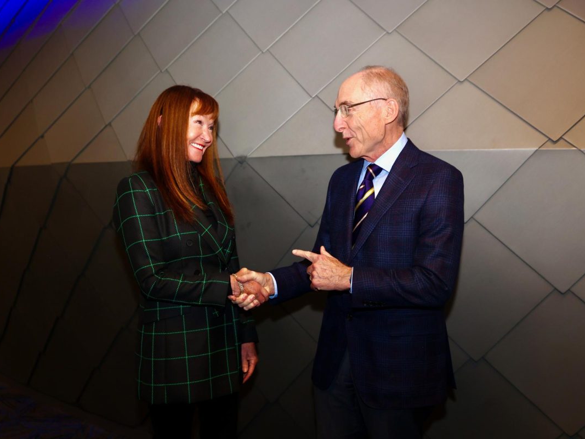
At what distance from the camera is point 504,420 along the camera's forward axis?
190cm

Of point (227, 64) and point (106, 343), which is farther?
point (106, 343)

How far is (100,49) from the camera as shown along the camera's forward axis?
2.84 m

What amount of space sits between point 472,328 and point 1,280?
315 cm

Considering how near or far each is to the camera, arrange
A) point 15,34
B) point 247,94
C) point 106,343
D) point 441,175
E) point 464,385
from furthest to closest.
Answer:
point 15,34 → point 106,343 → point 247,94 → point 464,385 → point 441,175

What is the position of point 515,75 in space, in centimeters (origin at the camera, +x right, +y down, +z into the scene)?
(85, -55, 182)

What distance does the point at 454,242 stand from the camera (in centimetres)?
148

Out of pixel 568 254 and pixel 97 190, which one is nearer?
pixel 568 254

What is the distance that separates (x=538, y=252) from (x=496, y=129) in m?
0.49

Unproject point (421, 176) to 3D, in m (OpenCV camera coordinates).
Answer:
(0.42, -0.14, 1.56)

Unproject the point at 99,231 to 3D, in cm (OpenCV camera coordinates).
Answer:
(-114, 7, 278)

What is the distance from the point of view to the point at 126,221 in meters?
1.65

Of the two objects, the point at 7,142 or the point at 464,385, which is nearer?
the point at 464,385

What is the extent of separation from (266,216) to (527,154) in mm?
1182

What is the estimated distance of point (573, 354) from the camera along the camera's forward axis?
69.8 inches

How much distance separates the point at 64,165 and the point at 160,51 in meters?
0.92

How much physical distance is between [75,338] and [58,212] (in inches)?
31.6

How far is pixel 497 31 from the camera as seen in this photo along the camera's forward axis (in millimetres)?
1865

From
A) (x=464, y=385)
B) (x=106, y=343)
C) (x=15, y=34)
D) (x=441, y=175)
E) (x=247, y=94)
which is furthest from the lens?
(x=15, y=34)

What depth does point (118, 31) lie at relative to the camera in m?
2.80

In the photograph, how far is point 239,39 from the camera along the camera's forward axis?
2384 mm

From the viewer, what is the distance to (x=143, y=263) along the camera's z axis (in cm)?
164

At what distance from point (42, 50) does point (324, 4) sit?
210 cm
